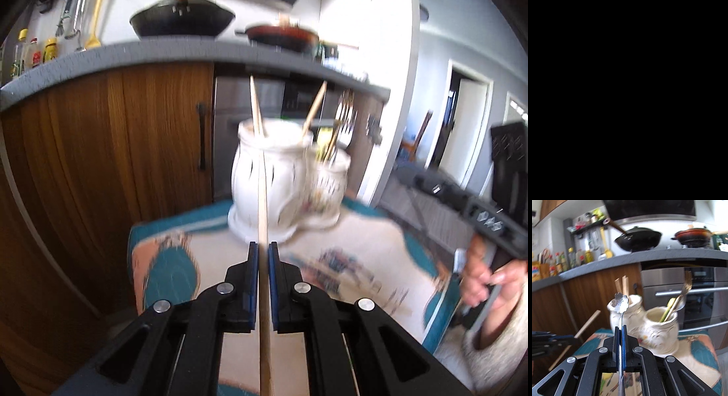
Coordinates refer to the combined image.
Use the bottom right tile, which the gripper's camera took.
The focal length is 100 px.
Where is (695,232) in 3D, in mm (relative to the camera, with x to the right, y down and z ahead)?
(445, -438, 487)

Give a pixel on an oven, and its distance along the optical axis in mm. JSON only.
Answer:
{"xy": [697, 297], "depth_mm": 452}

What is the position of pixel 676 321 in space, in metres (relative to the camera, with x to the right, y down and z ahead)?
(0.106, 0.052, 0.217)

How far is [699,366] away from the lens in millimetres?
170

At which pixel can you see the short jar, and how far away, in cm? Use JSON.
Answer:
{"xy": [661, 327], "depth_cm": 20.3}

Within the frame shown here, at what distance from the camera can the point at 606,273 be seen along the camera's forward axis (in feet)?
1.591

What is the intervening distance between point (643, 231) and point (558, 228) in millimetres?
987

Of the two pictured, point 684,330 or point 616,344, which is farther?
point 684,330

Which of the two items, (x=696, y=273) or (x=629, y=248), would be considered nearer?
(x=696, y=273)

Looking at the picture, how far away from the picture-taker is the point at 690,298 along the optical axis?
1.510 ft

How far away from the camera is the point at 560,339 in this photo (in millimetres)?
160

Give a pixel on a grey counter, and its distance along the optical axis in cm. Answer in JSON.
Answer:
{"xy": [654, 254], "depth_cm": 40.1}

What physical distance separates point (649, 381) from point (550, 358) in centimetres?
59.1

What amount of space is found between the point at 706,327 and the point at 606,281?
59.7cm

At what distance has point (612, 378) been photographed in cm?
19.2

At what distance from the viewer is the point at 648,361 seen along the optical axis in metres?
0.063

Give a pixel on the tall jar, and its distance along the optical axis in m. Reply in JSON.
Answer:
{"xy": [633, 309], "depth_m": 0.228}

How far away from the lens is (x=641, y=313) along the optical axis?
243 mm

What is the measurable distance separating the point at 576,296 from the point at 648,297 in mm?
403

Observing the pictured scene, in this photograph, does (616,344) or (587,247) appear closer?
(616,344)

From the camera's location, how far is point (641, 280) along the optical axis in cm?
47.2
